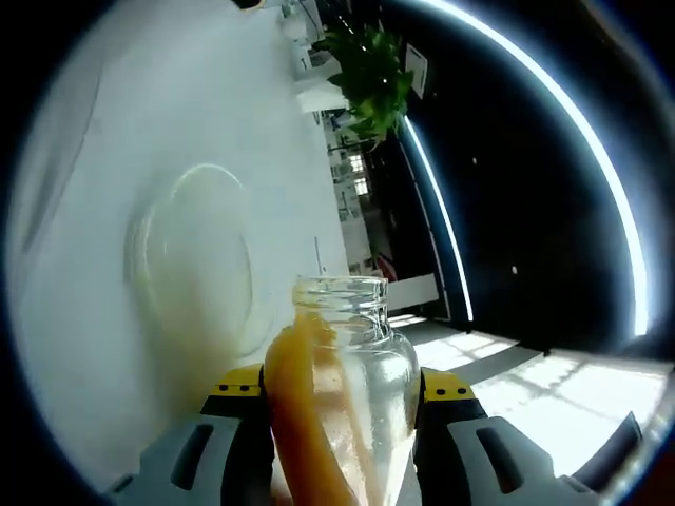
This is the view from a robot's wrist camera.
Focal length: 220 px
Q1. closest to cam between the point at (258, 323) and the point at (170, 349)?
A1. The point at (170, 349).

Q2. Would you say the point at (476, 308) or the point at (316, 291) is farther from the camera?
A2. The point at (476, 308).

Q3. Pick the farther one: the point at (178, 344) or the point at (423, 80).
A3. The point at (423, 80).

